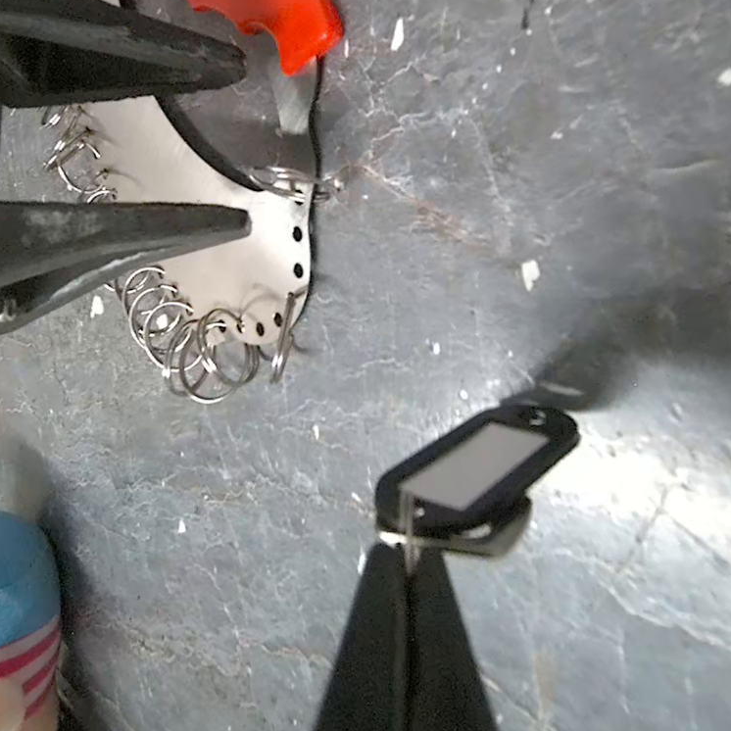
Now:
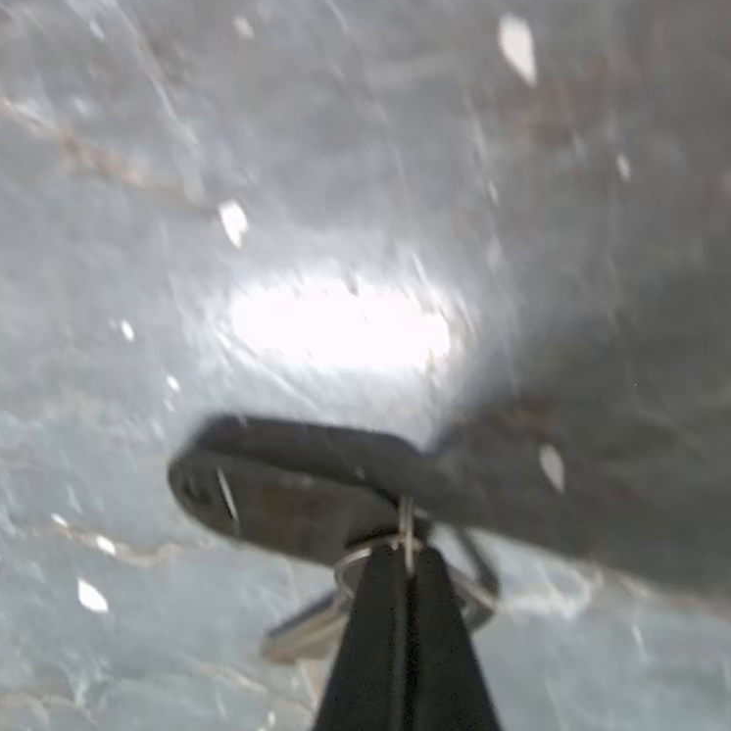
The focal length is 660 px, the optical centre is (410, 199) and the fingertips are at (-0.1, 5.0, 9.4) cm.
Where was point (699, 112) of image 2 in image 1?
out of view
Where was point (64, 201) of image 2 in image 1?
[409, 248]
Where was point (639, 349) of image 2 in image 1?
out of view
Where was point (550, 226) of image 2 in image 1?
out of view
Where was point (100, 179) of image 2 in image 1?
[437, 235]
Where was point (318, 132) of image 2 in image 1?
[604, 213]
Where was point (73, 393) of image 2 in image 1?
[386, 393]
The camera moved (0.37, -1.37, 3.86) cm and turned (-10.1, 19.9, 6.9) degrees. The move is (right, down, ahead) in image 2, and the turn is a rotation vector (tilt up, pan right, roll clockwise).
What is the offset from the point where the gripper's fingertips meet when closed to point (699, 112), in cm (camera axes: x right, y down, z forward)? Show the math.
Match in image 1: out of view, so can't triangulate
Depth ~ 7.7 cm
Right of the camera = (x - centre x) * depth / focal length = (699 - 410) * 7.7 / 660 = 3.4 cm
Down from the camera = (y - centre y) * depth / focal length = (112 - 199) * 7.7 / 660 = -1.0 cm
Offset = (right, down, depth) - fingertips = (3.4, -1.0, 7.7) - (-0.1, 5.0, 9.4) = (3.5, -6.0, -1.7) cm
Between the fingers? no
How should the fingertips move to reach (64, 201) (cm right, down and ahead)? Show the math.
Match in image 1: (409, 248)
Lens distortion: small
With the camera's turn undone = (409, 248) rotated by (10.1, -19.9, -6.9) degrees = (169, 144)
Disparity in x = 169 - 64 = 105 px
Pixels from centre = 169 - 410 = -241 px
Depth = (focal length * move right - pixels from centre * move ahead) / disparity = (660 * 0.37 - (-241) * 3.86) / 105 = (244.2 - (-930.26)) / 105 = 1174.46 / 105 = 11.2 cm
Right of the camera = (x - centre x) * depth / focal length = (64 - 410) * 11.2 / 660 = -5.9 cm
Down from the camera = (y - centre y) * depth / focal length = (201 - 199) * 11.2 / 660 = 0.0 cm
Offset = (right, down, depth) - fingertips = (-5.9, 0.0, 11.2) - (-0.1, 5.0, 9.4) = (-5.8, -5.0, 1.8) cm
Between the fingers? no
